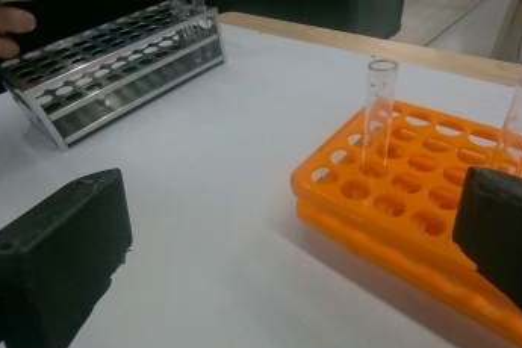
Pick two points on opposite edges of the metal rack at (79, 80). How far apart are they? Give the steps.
True size ≈ 24.6 cm
Opposite edges: (23, 110), (220, 36)
Apparent size = √((220 - 23)² + (110 - 36)²) = 210 px
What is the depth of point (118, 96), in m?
0.374
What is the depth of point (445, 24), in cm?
212.9
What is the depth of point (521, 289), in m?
0.069
